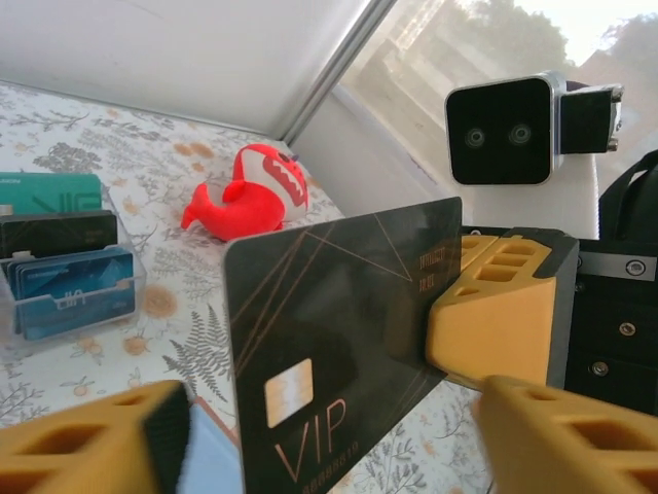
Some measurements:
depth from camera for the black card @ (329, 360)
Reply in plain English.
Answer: From where the picture was taken, the black card @ (329, 360) is about 7.7 centimeters away.
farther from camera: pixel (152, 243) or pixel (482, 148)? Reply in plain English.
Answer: Measured from the camera, the farther of pixel (152, 243) and pixel (482, 148) is pixel (152, 243).
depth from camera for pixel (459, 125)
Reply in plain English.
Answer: The distance from the camera to pixel (459, 125) is 17.1 centimeters.
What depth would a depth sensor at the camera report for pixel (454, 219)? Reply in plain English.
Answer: The depth of pixel (454, 219) is 11.5 centimeters.
